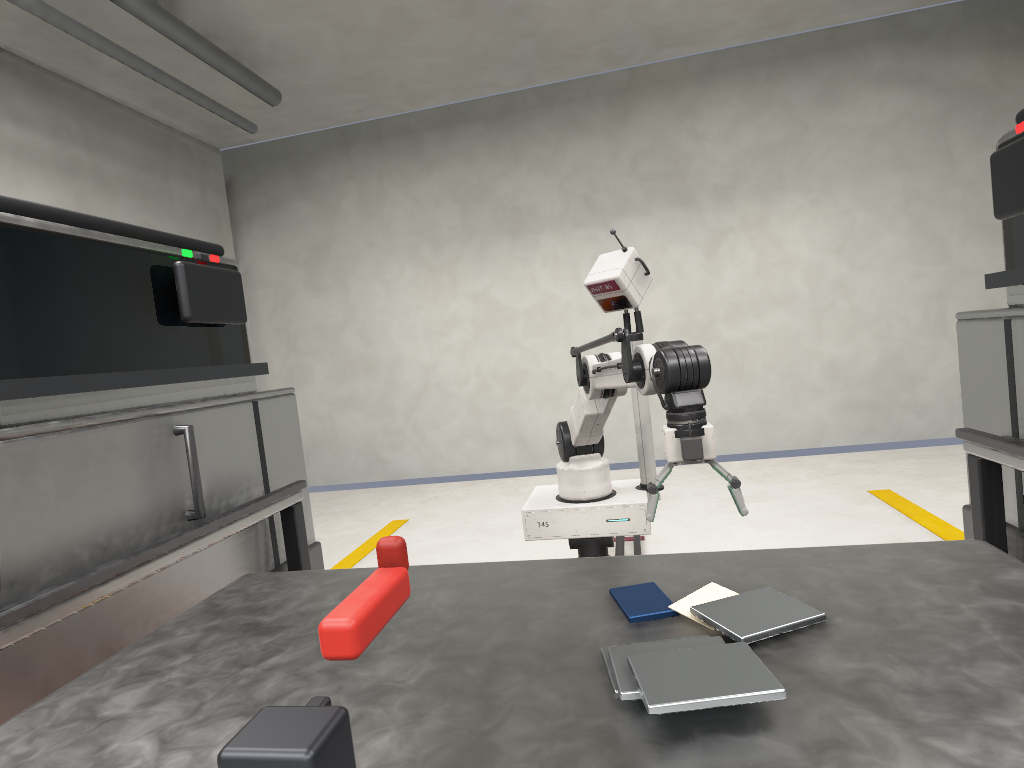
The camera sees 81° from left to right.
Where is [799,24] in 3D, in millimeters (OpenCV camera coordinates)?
(2681, -3352, 5592)

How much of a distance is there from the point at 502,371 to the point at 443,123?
2.805 m

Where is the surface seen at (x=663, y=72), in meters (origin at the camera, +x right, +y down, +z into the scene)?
(1.550, -3.187, 6.136)

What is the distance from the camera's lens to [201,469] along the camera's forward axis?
2420 millimetres

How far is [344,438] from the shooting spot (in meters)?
7.101

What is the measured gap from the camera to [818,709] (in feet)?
2.423

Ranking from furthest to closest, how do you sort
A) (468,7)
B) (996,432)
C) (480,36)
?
(480,36) > (468,7) > (996,432)

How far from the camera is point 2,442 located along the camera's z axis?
167.7 centimetres

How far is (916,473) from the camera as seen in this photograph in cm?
477.4

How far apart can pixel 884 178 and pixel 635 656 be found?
21.385ft

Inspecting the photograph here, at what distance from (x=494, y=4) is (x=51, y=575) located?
4.761 metres

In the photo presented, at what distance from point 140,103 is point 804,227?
6.518 meters

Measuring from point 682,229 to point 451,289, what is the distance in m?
2.555

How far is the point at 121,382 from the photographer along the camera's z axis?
7.033ft

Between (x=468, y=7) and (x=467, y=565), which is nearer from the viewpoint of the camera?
(x=467, y=565)

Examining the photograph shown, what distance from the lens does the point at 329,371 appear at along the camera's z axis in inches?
278.48

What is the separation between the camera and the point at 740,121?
6034 millimetres

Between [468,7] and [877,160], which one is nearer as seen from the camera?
[468,7]

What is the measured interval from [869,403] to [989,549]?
5541mm

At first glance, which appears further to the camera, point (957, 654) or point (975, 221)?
point (975, 221)

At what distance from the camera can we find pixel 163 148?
6.074 meters

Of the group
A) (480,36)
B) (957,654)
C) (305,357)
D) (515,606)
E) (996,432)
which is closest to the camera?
(957,654)

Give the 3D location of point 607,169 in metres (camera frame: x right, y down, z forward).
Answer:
(1.005, -2.257, 6.311)
